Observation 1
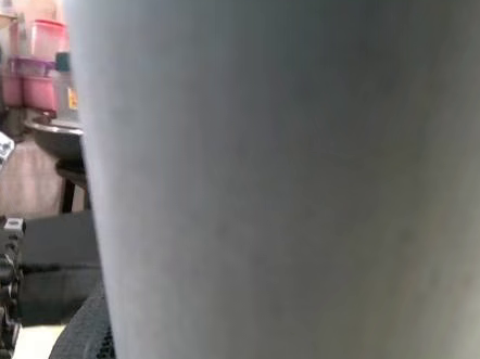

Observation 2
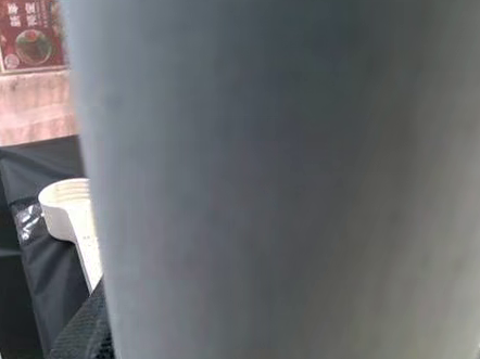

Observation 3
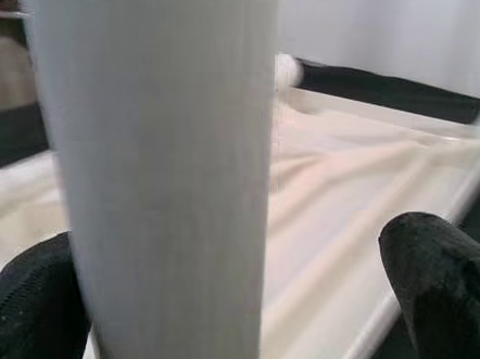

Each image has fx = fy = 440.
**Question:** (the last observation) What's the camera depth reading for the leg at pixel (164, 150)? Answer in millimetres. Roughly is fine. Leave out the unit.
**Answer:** 58

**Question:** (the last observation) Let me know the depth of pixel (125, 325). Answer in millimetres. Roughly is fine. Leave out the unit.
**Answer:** 69

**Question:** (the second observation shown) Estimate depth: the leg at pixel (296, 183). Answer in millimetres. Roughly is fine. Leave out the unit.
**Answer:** 53

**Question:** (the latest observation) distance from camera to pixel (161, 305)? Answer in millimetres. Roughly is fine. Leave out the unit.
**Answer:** 66

